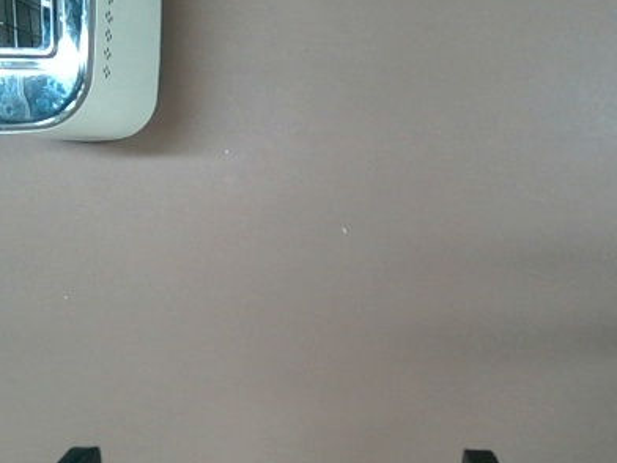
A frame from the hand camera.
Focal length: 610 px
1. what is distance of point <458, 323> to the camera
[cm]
60.8 centimeters
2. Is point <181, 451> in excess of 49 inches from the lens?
no
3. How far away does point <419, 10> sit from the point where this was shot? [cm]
58.1 centimeters
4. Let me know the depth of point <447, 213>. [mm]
598 millimeters
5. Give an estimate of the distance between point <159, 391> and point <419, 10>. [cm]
46.2 centimeters
